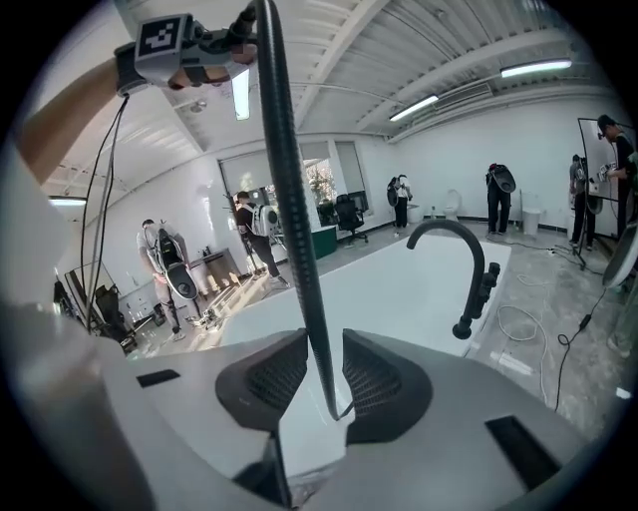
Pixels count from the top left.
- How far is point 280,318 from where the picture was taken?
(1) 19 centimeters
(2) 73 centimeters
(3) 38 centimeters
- (2)
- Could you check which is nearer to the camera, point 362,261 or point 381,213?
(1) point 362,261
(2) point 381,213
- (1)
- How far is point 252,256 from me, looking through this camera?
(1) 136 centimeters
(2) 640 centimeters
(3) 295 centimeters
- (3)
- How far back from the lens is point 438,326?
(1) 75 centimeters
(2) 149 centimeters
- (1)
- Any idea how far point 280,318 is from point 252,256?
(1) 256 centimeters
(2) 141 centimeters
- (1)
